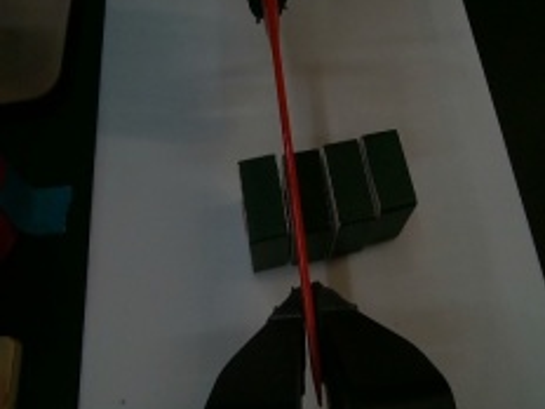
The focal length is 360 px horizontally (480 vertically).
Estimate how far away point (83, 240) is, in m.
0.205
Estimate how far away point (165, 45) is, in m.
0.252
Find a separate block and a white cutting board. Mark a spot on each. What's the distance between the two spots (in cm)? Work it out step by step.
Separate block: at (346, 172), depth ≈ 17.8 cm
White cutting board: at (186, 95), depth ≈ 23.8 cm
Offset across the image ≈ 10.9 cm
Depth offset = 23.8 - 17.8 = 6.0 cm
Total distance = sqrt(offset across the image^2 + depth offset^2) = sqrt(10.9^2 + 6.0^2) = 12.4 cm
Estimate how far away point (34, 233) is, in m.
0.207
